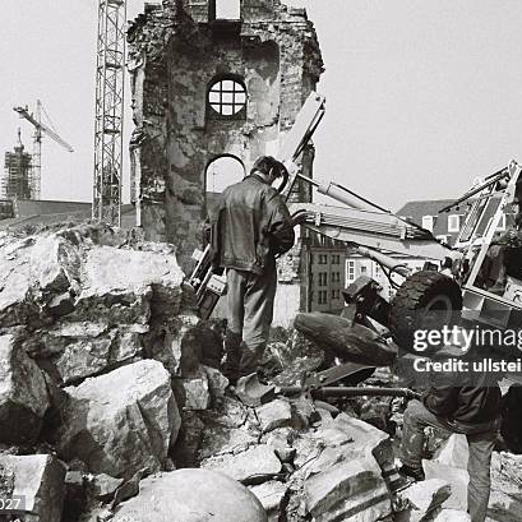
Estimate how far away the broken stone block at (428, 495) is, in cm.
368.2
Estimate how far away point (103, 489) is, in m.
2.959
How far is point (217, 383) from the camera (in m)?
4.340
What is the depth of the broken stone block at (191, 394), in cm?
399.4
